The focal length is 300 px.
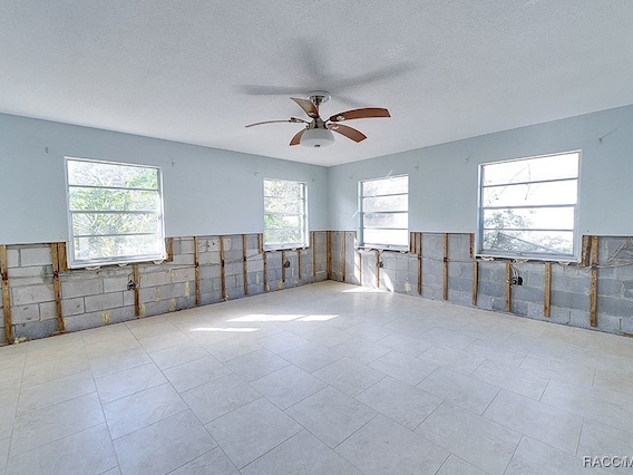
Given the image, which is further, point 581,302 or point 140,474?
point 581,302

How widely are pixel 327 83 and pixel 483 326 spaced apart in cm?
379

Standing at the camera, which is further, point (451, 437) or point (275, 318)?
point (275, 318)

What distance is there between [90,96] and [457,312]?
5.69 meters

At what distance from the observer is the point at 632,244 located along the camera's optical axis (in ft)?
12.6

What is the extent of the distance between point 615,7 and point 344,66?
1.80m

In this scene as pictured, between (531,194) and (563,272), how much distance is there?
1.20 meters

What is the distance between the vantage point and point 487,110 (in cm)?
383

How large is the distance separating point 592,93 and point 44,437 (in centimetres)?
592

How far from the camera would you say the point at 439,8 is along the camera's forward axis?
1.96 metres

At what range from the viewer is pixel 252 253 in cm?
608

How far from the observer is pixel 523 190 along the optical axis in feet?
15.4

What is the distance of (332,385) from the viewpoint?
8.97ft

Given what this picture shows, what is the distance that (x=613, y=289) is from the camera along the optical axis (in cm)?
397

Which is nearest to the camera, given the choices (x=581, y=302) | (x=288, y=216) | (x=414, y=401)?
(x=414, y=401)

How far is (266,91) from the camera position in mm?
3117

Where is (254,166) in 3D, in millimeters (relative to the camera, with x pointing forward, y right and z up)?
(6073, -1274, 1443)

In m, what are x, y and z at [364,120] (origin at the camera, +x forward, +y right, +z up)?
(4.07, 0.65, 1.58)

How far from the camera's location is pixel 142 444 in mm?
1988

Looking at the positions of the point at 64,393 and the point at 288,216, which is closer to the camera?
the point at 64,393

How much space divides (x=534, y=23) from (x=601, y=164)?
2860 millimetres

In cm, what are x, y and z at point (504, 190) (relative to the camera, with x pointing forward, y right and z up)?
(487, 299, 75)

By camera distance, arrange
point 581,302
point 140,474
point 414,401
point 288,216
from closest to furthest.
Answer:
point 140,474, point 414,401, point 581,302, point 288,216
